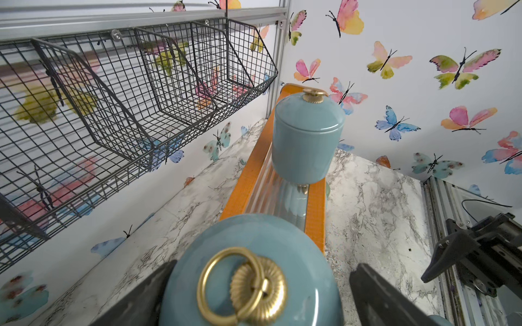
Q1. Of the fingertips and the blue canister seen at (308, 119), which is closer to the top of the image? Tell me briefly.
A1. The blue canister seen at (308, 119) is nearer the top of the image than the fingertips.

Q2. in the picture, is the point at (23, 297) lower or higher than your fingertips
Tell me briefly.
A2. In the picture, the point at (23, 297) appears lower than the fingertips.

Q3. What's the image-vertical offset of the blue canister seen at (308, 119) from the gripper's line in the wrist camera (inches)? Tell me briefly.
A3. About 1.8 in up.

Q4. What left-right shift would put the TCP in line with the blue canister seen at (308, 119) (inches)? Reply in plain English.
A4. For the blue canister seen at (308, 119): 1.8 in to the right.

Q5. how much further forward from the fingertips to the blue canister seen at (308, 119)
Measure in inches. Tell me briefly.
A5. 4.7 in ahead.

